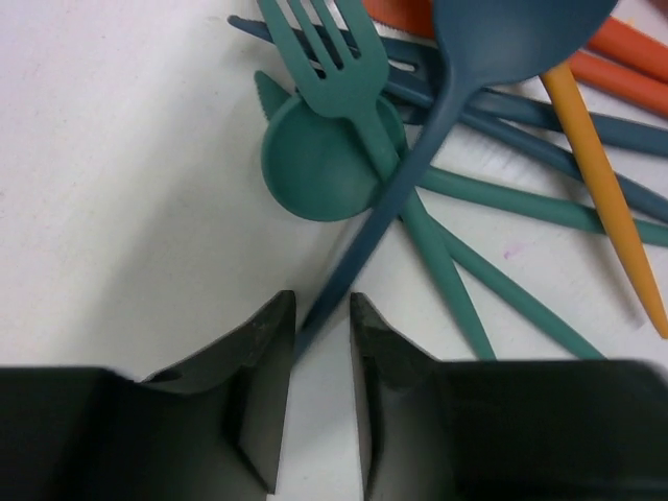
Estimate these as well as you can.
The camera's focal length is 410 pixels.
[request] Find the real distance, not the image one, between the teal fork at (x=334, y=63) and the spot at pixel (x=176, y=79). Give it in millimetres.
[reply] roughly 50 mm
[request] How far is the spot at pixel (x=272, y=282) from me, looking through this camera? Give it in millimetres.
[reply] roughly 148 mm
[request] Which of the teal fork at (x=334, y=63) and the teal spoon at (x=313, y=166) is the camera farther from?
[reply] the teal spoon
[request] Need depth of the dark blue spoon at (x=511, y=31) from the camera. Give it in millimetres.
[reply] roughly 97 mm
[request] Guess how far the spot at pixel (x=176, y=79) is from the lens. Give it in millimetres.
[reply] roughly 119 mm
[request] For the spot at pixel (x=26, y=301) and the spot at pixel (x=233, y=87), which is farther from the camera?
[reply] the spot at pixel (x=26, y=301)
